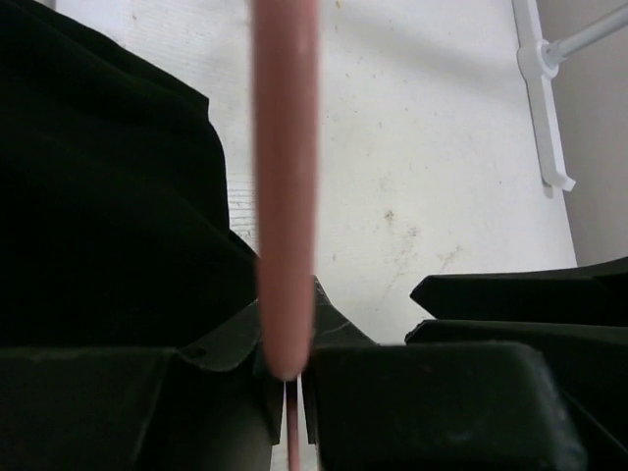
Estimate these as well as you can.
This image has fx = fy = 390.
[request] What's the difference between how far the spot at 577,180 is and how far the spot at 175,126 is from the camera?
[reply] 378 mm
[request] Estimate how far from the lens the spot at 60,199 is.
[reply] 163 mm
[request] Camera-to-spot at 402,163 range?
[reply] 338 mm
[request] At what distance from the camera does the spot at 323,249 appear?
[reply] 271 mm
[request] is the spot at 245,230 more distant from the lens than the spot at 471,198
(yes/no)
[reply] no
